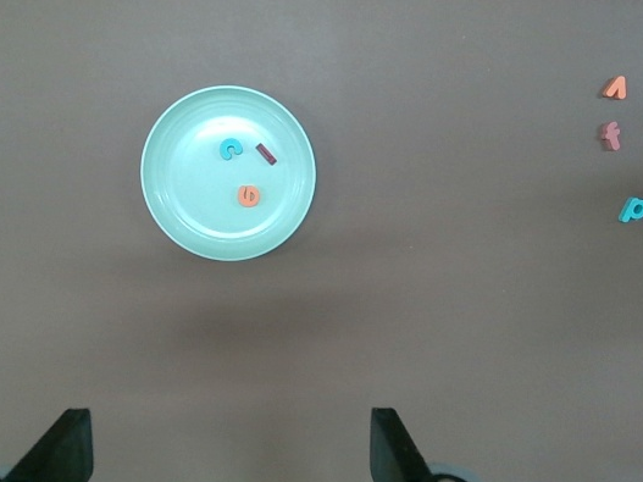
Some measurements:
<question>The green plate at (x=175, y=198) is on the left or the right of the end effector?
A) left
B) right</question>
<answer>A</answer>
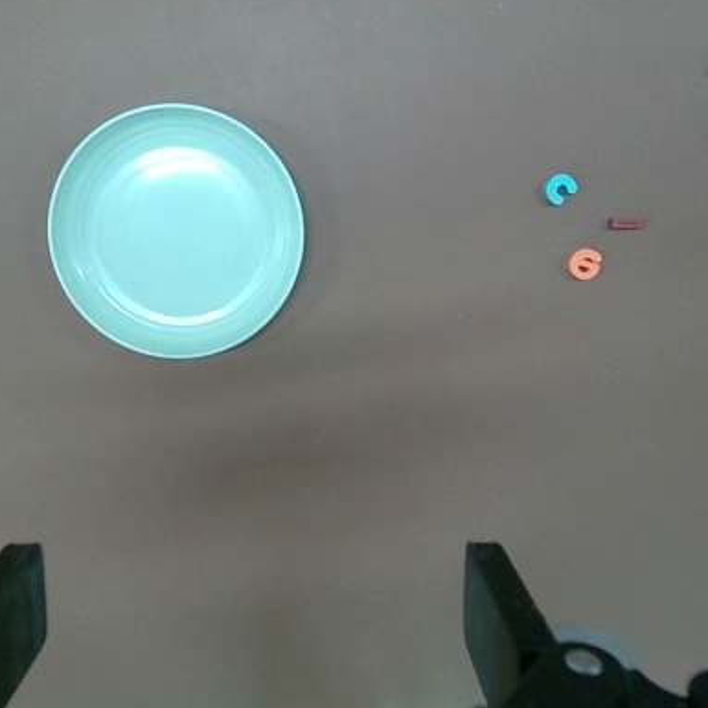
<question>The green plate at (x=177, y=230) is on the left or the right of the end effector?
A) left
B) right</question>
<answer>A</answer>
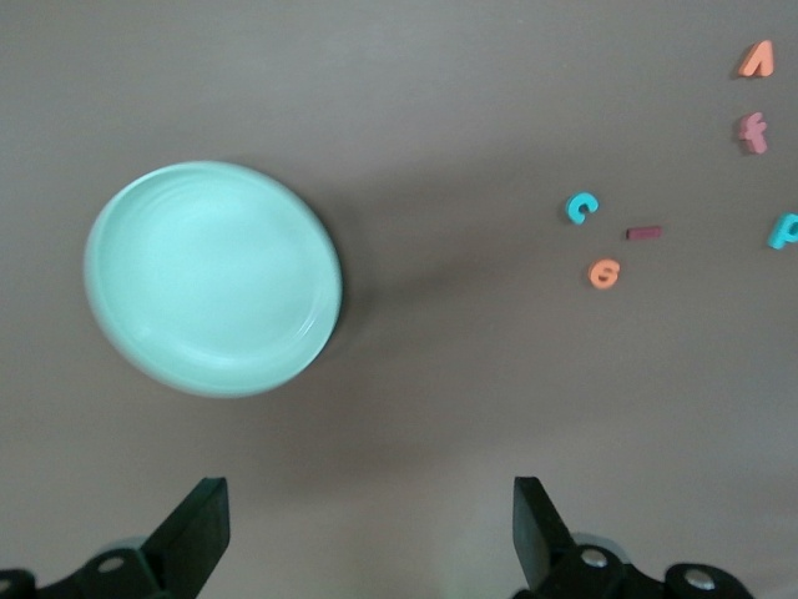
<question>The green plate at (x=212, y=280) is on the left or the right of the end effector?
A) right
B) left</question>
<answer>B</answer>
